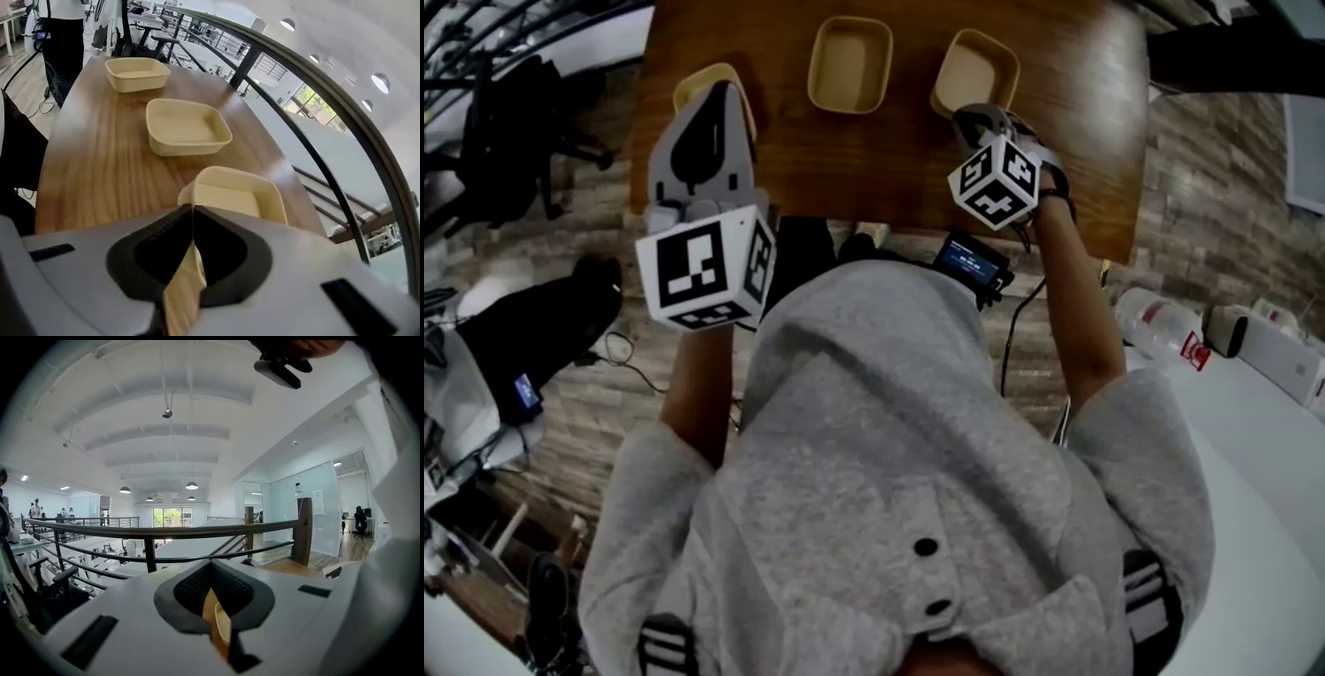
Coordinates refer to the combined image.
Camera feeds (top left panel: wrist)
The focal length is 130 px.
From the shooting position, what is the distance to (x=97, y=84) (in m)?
0.214

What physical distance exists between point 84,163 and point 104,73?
0.290 m

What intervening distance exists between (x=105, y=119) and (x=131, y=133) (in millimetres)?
61

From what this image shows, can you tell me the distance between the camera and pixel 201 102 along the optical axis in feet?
1.182

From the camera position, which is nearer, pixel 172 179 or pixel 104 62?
pixel 172 179

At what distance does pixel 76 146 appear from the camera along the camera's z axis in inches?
5.87

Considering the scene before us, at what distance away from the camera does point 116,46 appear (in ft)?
2.143

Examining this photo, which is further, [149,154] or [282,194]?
[282,194]

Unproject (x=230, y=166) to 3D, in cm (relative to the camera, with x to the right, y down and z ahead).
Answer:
(4.3, -0.2, 28.7)

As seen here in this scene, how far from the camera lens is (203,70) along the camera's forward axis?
885 millimetres

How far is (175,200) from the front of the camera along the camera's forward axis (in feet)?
0.648

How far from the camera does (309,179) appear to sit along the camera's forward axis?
171.1cm

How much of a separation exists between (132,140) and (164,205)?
4.94 inches

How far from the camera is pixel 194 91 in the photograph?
1.247ft

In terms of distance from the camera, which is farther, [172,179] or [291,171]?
[291,171]

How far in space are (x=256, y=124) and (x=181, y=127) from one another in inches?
11.40

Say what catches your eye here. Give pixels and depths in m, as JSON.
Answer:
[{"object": "dark railing", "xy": [317, 155], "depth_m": 0.457}]

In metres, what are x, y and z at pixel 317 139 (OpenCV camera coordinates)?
(1.471, -0.328, 1.574)
